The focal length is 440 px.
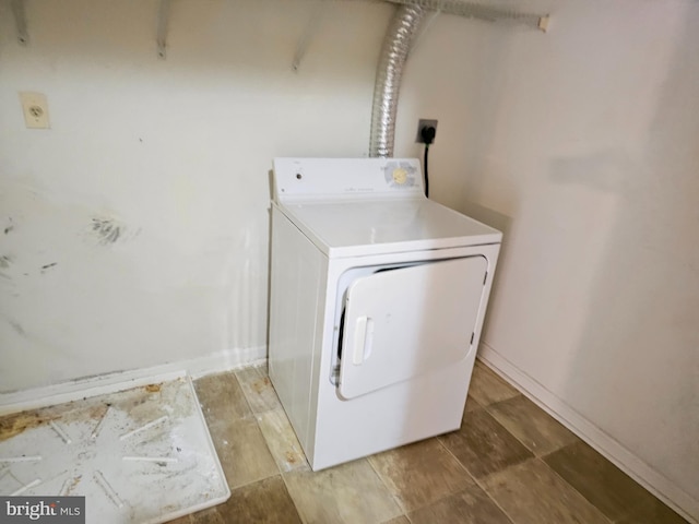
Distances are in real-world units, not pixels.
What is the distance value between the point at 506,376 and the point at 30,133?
214cm

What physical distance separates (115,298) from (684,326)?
2008 millimetres

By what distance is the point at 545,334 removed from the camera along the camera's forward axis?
6.27 feet

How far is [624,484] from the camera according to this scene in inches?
63.0

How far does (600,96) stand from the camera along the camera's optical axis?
1601 millimetres

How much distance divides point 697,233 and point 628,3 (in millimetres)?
801

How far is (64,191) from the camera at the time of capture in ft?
4.87

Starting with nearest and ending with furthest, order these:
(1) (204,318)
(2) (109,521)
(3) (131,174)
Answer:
(2) (109,521), (3) (131,174), (1) (204,318)

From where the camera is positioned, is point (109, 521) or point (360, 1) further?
point (360, 1)

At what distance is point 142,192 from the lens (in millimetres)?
1593

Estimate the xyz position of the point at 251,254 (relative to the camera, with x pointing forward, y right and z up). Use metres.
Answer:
(1.87, -0.42, 0.03)

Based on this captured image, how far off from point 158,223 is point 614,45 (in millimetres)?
1756

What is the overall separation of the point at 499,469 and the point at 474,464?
0.30 ft

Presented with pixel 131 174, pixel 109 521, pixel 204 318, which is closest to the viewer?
pixel 109 521

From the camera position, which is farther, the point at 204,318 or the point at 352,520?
the point at 204,318

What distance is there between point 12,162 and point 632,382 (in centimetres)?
223

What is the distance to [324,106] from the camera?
1.78m

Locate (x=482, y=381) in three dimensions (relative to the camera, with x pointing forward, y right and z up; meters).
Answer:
(2.12, 0.64, -0.57)

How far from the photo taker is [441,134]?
2.09 m

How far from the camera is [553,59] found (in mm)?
1750

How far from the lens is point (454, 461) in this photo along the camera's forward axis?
165cm

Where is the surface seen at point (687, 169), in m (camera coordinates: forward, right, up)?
(1.39, 1.06, 0.29)

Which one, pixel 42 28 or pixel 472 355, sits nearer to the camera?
pixel 42 28
